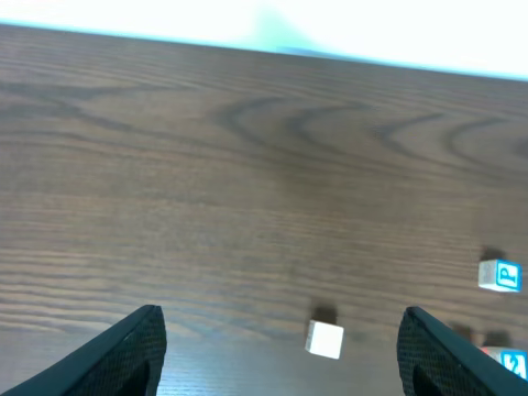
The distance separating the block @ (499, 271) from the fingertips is 39 centimetres.
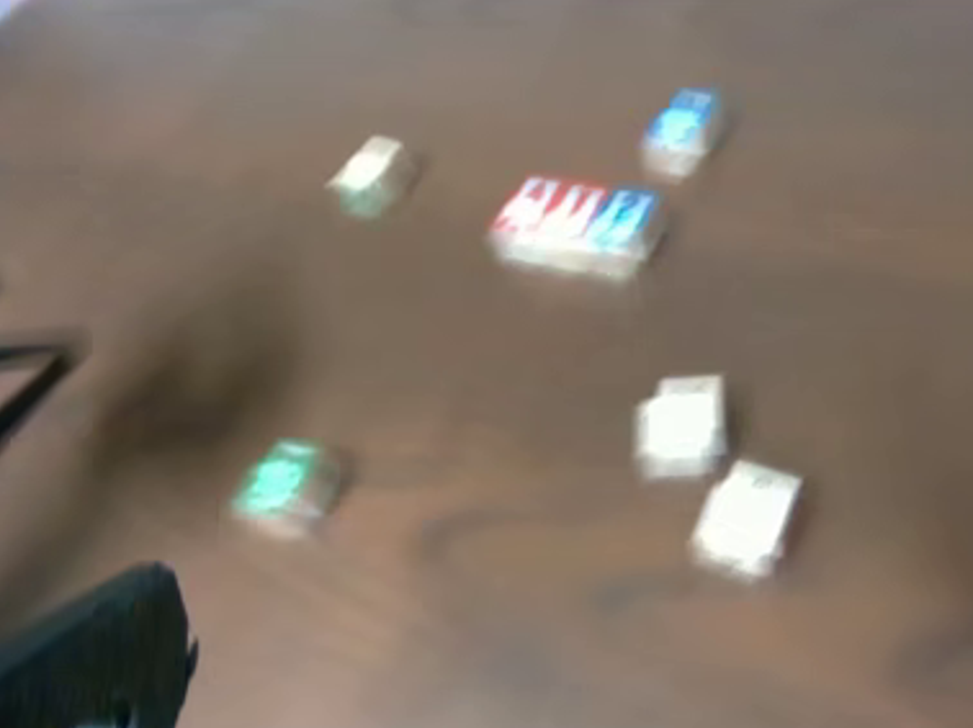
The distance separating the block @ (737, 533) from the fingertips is 28 centimetres.
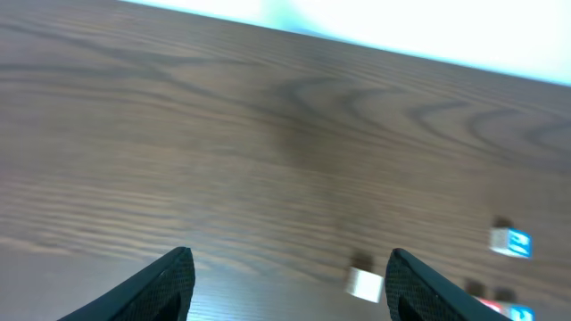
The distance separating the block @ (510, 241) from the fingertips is 42 centimetres.
